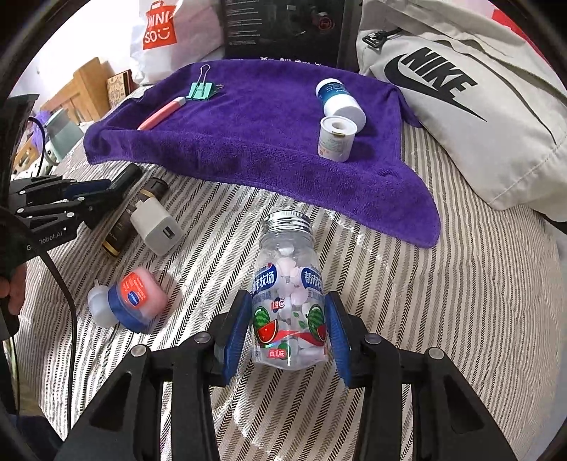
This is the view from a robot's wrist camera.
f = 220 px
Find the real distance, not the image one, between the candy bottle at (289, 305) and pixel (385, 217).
Around 90mm.
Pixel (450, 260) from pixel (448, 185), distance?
Around 89mm.
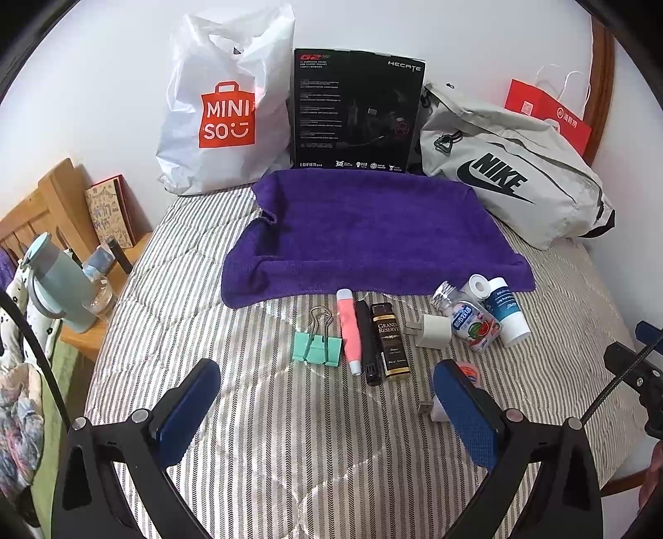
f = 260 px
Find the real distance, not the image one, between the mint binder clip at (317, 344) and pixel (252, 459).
Around 115mm.
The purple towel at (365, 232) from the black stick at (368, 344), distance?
Around 162mm.
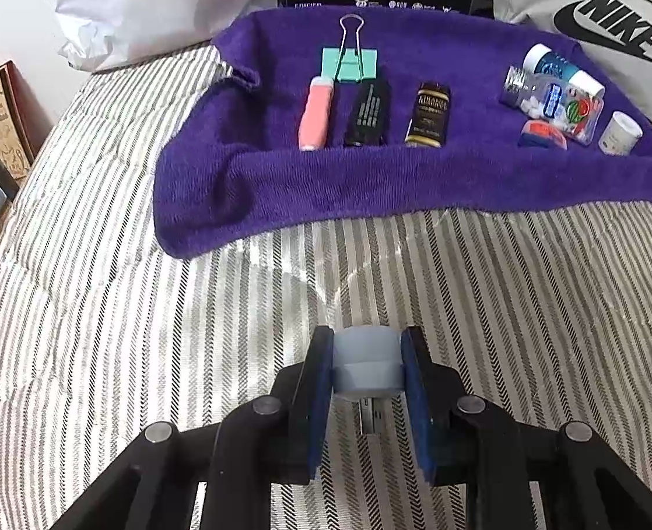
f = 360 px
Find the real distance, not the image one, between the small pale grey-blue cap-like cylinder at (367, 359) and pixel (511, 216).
Around 136mm.
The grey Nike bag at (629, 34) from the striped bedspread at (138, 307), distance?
Around 470mm.
